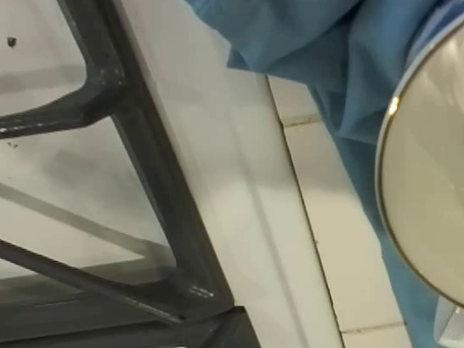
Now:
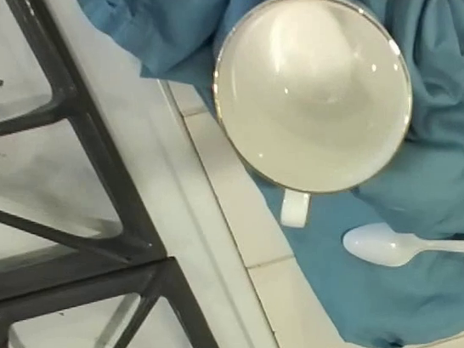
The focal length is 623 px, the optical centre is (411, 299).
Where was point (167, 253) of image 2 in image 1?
[235, 301]
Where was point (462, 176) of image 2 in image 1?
out of view
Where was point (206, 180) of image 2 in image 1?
[302, 213]
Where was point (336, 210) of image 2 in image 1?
out of view
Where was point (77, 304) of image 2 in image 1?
out of view
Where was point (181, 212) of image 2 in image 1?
[260, 251]
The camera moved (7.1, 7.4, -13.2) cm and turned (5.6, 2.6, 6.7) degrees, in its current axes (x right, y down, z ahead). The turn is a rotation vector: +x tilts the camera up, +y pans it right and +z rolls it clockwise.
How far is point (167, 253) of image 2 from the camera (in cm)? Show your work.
Same point in image 1: (235, 301)
Lens distortion: small
With the camera's turn undone = (235, 301) rotated by (-5.6, -2.6, -6.7) degrees = (208, 385)
Disparity in y = 385 - 253 = 132 px
Pixels from centre = 385 - 299 = 86 px
Depth = (focal length · move down - pixels from centre · move ahead) / disparity = (623 · 7.4 - 86 · (-13.2)) / 132 = (4610.2 - (-1135.2)) / 132 = 5745.4 / 132 = 43.5 cm
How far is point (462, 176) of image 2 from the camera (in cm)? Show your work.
Same point in image 1: out of view, so can't triangulate
Estimated depth ≈ 37.4 cm
